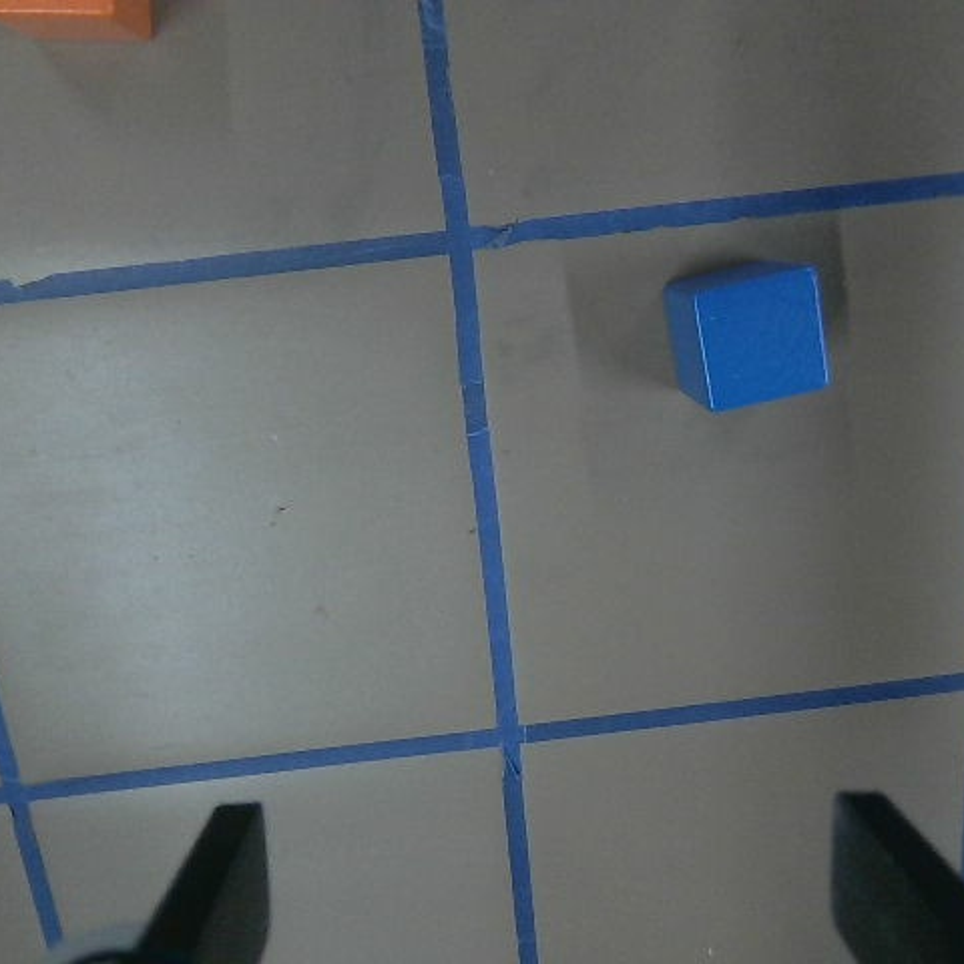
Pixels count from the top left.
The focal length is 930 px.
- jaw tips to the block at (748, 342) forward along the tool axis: 21.7 centimetres
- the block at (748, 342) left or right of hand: right
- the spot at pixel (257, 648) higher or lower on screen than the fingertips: higher
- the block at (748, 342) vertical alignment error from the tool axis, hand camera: up: 8.9 centimetres
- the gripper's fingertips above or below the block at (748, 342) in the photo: below
